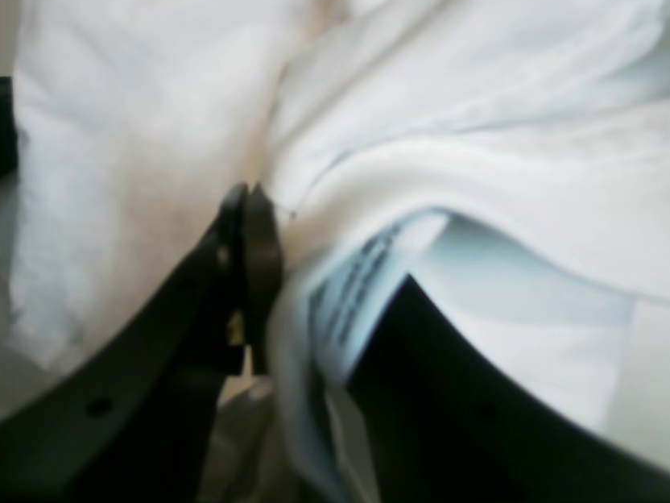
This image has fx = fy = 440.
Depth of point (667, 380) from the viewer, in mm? Around 151 mm.
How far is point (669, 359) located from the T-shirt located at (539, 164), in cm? Around 7.6 cm.
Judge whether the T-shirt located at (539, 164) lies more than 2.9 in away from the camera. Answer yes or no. Yes.
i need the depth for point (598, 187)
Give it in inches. Around 5.6 in.
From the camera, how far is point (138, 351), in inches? Around 2.5 in.
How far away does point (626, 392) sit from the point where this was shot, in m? Around 0.153 m.
